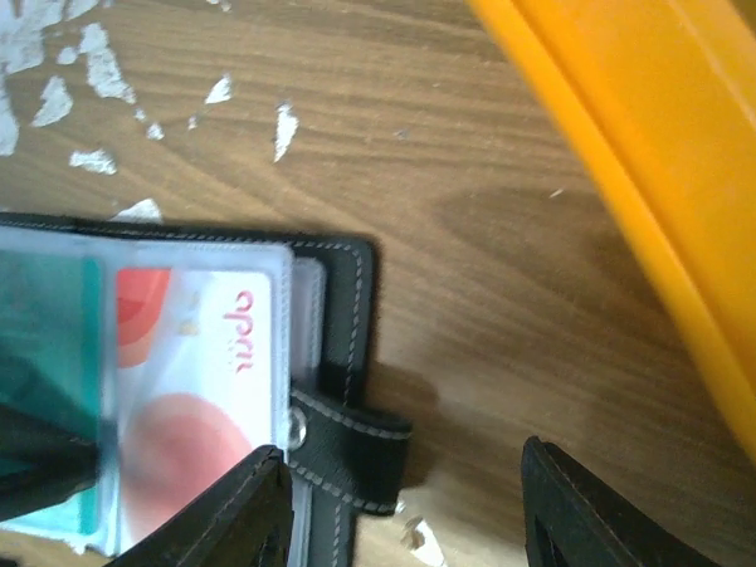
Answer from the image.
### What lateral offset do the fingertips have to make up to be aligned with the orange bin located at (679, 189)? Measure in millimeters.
right by 37

